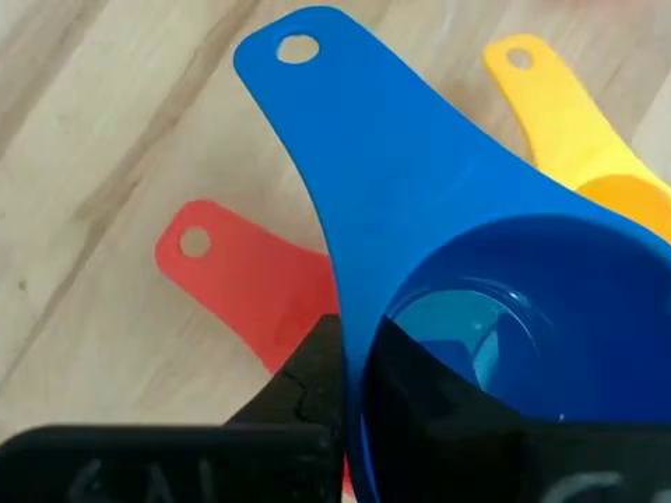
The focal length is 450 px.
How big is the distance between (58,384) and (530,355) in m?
0.17

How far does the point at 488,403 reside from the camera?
0.07m

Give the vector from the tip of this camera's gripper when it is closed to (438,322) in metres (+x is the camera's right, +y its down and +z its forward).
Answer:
(0.027, 0.001, 0.023)

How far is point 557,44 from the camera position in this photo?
0.752ft

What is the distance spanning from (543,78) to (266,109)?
0.13 meters

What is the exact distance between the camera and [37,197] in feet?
0.54

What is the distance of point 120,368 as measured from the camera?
176 mm

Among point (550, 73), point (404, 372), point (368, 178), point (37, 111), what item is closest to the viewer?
point (404, 372)

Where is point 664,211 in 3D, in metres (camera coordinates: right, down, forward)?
(0.133, -0.016, 0.194)

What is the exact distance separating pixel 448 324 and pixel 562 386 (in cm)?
3.3

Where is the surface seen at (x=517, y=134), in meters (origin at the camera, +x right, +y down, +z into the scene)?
(0.087, -0.056, 0.225)

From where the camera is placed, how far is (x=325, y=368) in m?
0.07

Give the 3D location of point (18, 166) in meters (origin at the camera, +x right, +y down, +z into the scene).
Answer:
(-0.121, -0.032, 0.163)

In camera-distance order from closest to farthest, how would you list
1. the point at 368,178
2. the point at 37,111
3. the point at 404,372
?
the point at 404,372, the point at 368,178, the point at 37,111

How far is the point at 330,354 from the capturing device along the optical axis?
3.21 inches

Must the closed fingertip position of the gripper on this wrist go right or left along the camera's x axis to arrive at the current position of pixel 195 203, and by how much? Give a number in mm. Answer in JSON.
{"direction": "left", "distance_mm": 57}

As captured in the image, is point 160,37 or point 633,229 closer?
point 633,229

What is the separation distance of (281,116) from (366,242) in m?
0.04

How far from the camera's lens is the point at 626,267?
10.5 centimetres

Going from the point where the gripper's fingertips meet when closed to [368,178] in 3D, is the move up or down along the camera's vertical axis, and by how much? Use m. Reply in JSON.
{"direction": "up", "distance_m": 0.035}

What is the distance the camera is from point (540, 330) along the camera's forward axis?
0.13 metres

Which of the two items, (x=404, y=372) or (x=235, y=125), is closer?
(x=404, y=372)

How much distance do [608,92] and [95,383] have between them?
276 millimetres

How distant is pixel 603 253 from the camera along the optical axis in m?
0.11

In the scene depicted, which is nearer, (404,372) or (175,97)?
(404,372)

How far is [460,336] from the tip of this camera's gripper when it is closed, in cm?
4.1
